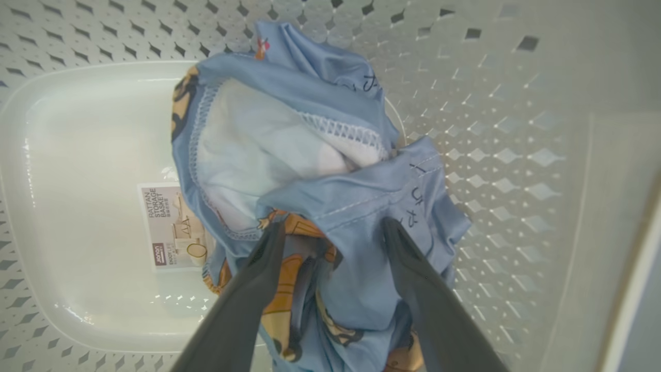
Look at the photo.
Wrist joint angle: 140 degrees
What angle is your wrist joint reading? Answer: My wrist joint reads 140 degrees.
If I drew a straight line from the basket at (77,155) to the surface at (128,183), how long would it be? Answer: 3.2 centimetres
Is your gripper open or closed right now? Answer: My gripper is open, with a gap between its two fingers.
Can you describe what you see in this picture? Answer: A two-fingered gripper is over crumpled blue fabric with white areas and orange-brown printed patterns, lying in a pale plastic basket with perforated sides and a label on its bottom.
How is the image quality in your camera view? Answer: The picture is somewhat hazy and soft, but the main things in it can still be made out.
